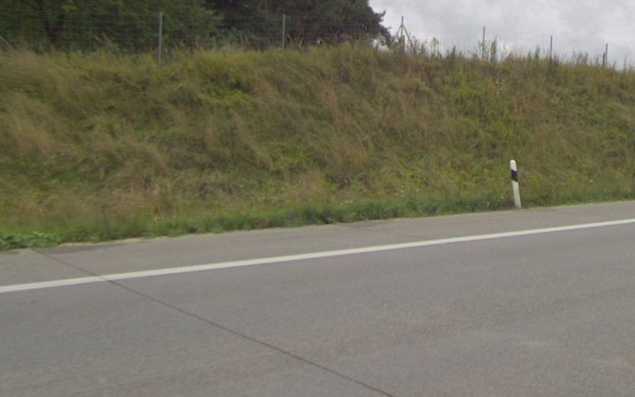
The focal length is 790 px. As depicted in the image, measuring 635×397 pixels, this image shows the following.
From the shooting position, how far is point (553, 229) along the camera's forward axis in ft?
41.1

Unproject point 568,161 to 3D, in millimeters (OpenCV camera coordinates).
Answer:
(8196, -1118, 24866)

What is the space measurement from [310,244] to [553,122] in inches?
677

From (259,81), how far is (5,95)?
638 cm

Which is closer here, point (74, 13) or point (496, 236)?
point (496, 236)

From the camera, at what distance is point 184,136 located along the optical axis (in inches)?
738

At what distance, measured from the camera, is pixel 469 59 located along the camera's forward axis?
1069 inches

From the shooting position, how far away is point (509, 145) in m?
24.2

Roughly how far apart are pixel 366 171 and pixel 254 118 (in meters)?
3.11

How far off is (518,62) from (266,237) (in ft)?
63.6

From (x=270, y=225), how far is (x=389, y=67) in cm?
1229

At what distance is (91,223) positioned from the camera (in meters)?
12.9

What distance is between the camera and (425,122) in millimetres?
23001

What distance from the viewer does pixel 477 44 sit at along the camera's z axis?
91.7 feet

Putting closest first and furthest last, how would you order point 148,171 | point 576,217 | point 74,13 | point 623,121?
1. point 576,217
2. point 148,171
3. point 623,121
4. point 74,13

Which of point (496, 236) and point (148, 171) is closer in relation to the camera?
point (496, 236)

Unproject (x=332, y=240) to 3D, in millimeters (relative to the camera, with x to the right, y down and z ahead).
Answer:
(257, 578, 11710)

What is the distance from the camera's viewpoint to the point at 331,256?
10.0 meters

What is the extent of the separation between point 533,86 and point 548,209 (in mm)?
12556

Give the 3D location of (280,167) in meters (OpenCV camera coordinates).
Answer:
(-0.84, -0.74, 19.34)

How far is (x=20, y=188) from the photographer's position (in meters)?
16.2

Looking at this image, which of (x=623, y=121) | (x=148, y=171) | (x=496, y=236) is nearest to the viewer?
(x=496, y=236)

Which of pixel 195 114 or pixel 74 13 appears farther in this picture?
pixel 74 13
